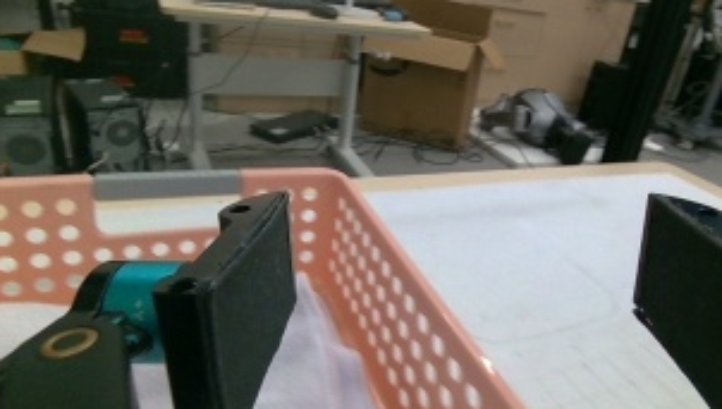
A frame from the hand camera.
Along the viewing direction, how far away is the surface at [49, 216]?
[1] 300 millimetres
[2] 178 millimetres
1

Along the viewing direction, how far away is the surface at [94, 168]?
[1] 1585 millimetres
[2] 2688 millimetres
[3] 7730 millimetres
[4] 4558 millimetres
1

Along the viewing direction, how far away is the surface at [395, 209]?
[1] 2148 millimetres
[2] 4478 millimetres
[3] 1030 millimetres
[4] 494 millimetres
4

